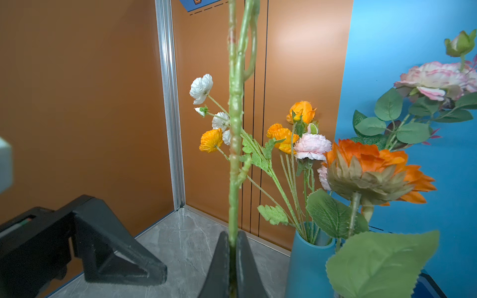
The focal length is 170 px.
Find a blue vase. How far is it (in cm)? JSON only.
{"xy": [307, 280], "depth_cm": 32.0}
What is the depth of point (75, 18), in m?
0.451
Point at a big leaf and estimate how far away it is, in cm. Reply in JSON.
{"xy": [375, 268], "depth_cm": 13.7}
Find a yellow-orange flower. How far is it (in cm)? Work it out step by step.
Location: (211, 140)
Endpoints: (200, 143), (222, 138)
Size in pixels = √((222 − 200)² + (143 − 138)²) = 23 px
Actual size ≈ 4.8 cm
Distance from the camera = focal length × actual size / size in pixels = 170 × 4.8 / 23 = 35.5 cm
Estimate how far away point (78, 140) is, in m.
0.489
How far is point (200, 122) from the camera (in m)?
0.686
